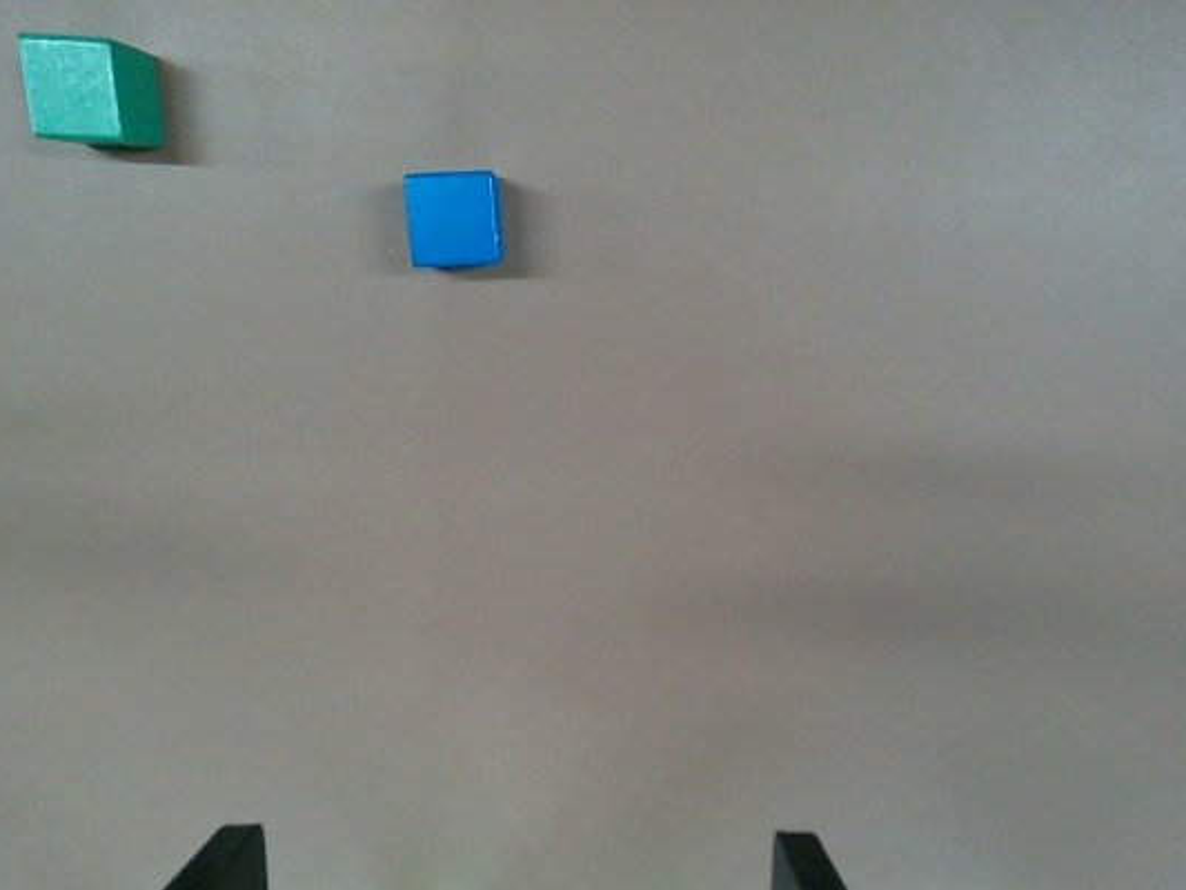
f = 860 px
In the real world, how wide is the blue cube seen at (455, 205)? Just about 5.2 centimetres.
